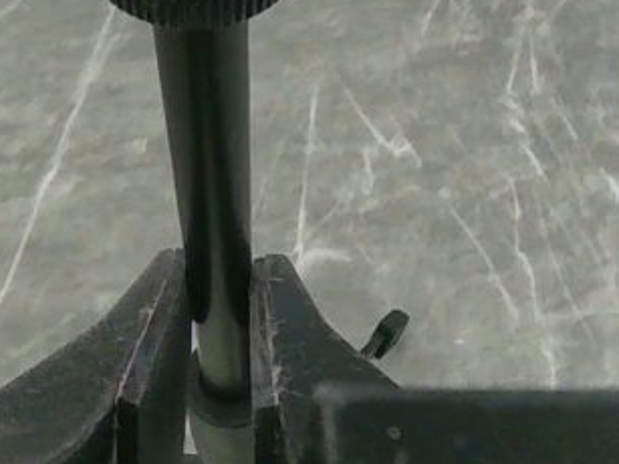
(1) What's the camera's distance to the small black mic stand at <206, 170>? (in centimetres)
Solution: 11.2 centimetres
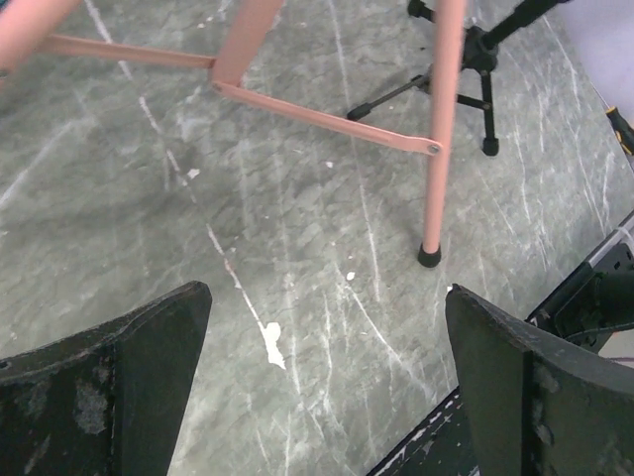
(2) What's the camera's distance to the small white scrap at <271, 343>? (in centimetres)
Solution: 30.5 centimetres
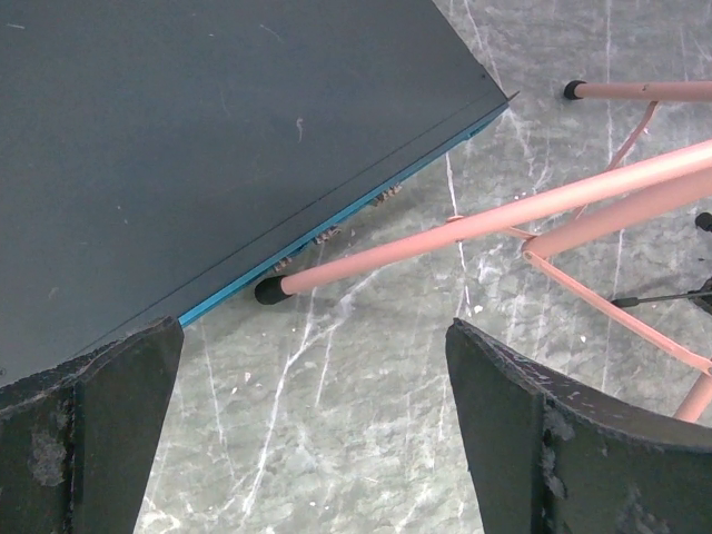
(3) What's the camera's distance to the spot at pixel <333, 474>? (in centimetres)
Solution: 35.1 centimetres
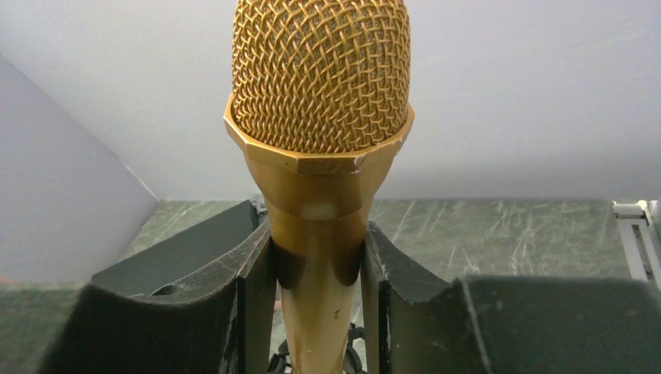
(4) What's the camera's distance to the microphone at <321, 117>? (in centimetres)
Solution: 7.6 centimetres
